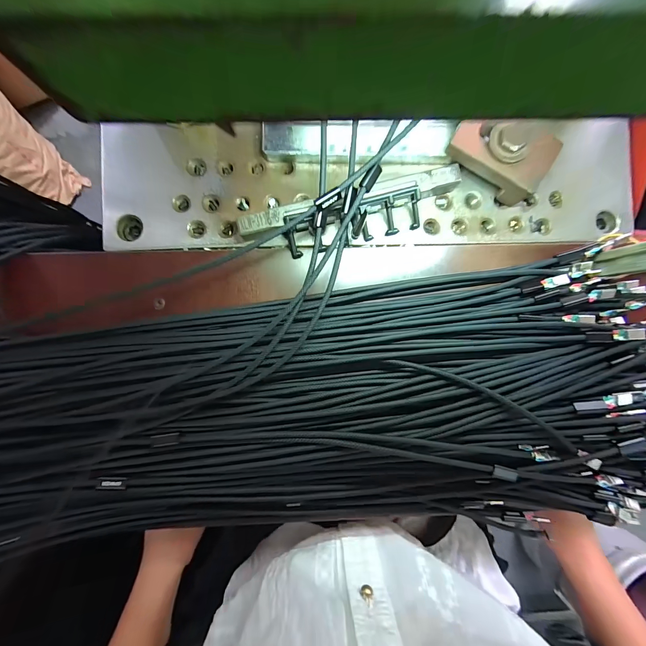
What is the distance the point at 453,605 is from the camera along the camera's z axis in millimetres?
215

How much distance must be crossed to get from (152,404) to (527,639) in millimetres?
303

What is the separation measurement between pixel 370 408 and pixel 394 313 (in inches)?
3.00

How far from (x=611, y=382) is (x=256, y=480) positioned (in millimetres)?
281

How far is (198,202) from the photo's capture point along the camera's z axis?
245 millimetres

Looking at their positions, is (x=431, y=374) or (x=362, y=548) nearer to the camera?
(x=431, y=374)

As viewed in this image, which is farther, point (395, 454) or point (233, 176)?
point (233, 176)

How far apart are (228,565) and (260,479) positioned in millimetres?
210

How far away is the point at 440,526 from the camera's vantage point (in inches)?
12.79

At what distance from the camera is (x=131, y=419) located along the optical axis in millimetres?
211

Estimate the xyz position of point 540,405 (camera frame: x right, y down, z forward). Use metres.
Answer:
(0.157, 0.059, 0.215)

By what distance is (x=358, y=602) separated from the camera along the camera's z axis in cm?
21.1

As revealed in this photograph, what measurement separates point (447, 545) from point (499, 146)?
0.388m

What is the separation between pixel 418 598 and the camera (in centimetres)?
21.8

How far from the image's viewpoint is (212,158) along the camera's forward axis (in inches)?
9.67

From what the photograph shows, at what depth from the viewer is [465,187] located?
0.251 meters

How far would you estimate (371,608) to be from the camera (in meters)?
0.208

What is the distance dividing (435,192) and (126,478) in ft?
1.079

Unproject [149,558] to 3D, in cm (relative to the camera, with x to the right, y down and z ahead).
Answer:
(-16.4, 22.2, 28.0)

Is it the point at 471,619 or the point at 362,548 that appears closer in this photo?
the point at 471,619

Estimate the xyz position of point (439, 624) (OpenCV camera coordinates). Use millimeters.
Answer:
(78, 202, 200)
